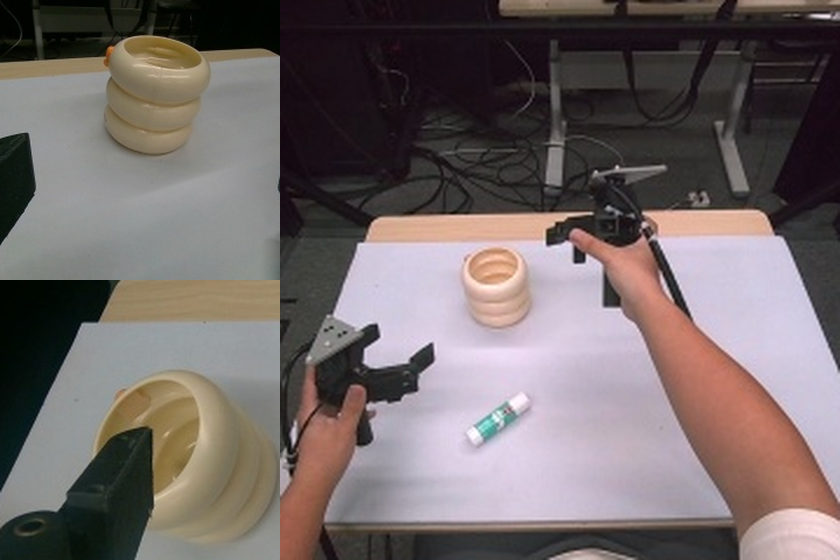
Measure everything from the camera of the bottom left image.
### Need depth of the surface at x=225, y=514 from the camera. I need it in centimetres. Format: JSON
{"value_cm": 22.3}

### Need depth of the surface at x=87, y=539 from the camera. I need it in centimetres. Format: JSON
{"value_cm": 7.5}

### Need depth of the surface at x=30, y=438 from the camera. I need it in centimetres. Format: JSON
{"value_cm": 48.4}

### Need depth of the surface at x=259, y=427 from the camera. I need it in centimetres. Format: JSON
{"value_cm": 28.7}

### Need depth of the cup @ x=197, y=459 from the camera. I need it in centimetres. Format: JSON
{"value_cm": 19.8}

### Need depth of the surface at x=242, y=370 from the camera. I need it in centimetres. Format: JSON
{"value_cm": 32.3}

